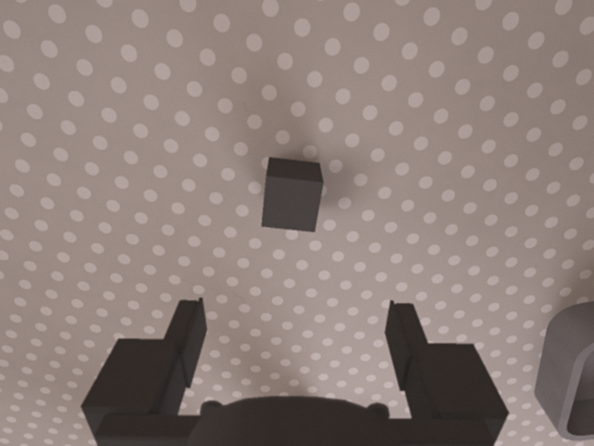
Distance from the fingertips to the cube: 94 mm.
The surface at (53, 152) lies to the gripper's left.
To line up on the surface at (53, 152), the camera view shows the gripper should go up.
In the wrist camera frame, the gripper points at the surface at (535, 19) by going up.
